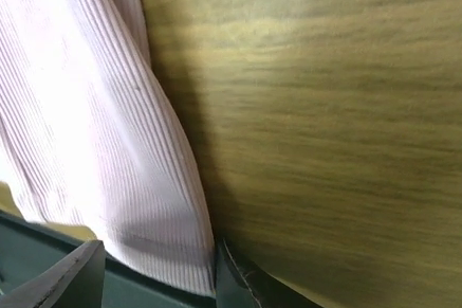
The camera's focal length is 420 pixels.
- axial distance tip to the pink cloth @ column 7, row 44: 5.0 centimeters
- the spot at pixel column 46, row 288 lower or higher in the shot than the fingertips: lower
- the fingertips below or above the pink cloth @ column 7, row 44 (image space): below
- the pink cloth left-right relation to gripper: left
